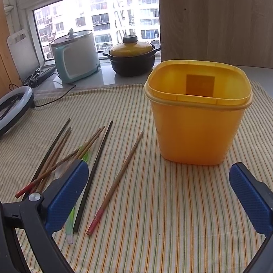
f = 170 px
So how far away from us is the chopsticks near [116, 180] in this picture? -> 25.9 cm
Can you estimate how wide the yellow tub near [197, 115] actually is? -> 11.7 cm
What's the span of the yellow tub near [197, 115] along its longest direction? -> 17.3 cm
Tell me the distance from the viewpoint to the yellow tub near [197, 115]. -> 20.2 cm
